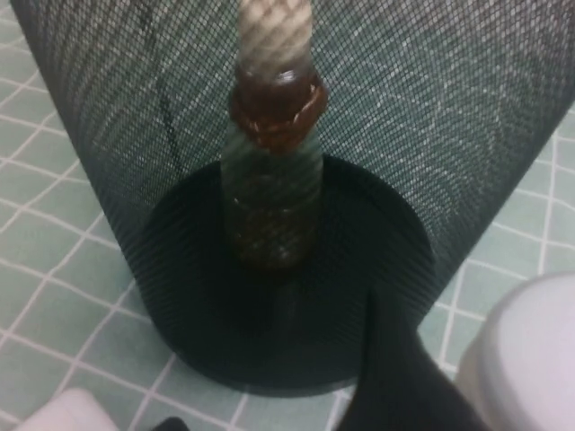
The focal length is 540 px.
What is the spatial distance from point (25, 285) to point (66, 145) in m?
0.143

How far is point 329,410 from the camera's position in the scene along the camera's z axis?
29.6 centimetres

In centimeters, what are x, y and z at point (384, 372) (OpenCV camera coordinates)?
(1.5, 2.2, 8.4)

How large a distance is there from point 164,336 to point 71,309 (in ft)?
0.265

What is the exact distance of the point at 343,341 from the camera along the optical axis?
0.272 m

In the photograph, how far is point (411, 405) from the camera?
0.073m

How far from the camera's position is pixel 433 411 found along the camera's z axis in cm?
7.2

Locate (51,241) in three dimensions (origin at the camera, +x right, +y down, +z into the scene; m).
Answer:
(-0.161, 0.010, 0.377)

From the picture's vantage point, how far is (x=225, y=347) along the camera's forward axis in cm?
28.1

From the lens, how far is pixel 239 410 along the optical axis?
29.7 cm

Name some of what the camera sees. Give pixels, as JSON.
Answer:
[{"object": "white cap", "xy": [531, 359]}]

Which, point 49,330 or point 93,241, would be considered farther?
point 93,241

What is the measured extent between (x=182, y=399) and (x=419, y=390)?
24.8 centimetres

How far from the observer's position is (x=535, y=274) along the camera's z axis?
352mm

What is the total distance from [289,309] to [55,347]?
0.152 meters

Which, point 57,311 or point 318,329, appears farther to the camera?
point 57,311

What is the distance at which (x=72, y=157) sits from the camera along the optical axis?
1.439ft

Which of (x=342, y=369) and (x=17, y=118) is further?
(x=17, y=118)
